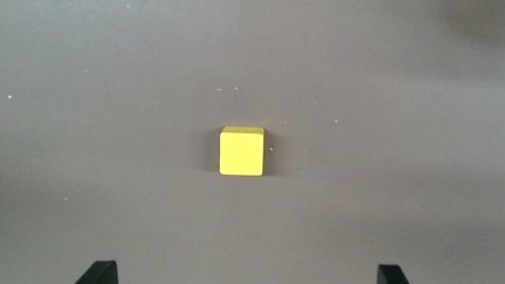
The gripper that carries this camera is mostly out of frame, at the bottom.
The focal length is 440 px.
Prompt: right shift needed to reach the block? (Y/N)
Response: N

Prompt: Along the approach vector, what's the offset from the TCP to the block?
Response: approximately 34.6cm

